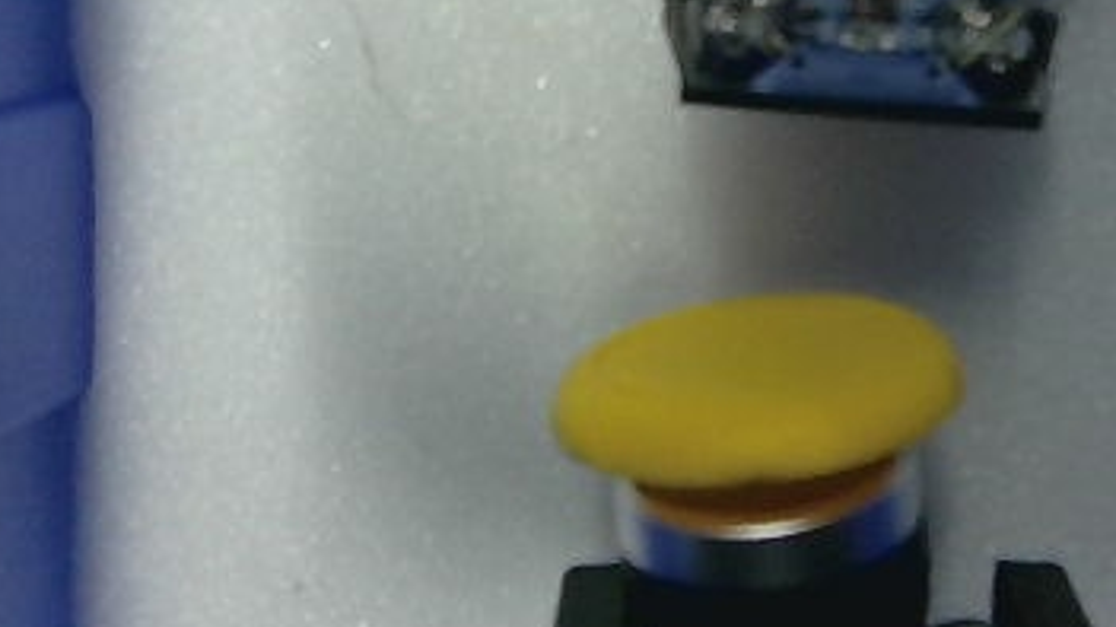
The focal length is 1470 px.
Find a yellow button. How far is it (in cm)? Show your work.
Position in the image: (764, 386)
Opposite edges: (556, 409), (958, 370)
Apparent size = √((958 − 556)² + (409 − 370)²) = 404 px
Physical size ≈ 3.9 cm
Depth = focal length × physical size / apparent size = 1470 × 3.9 / 404 = 14.2 cm
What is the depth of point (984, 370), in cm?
16.4
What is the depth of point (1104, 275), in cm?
16.2
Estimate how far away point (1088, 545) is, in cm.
16.6
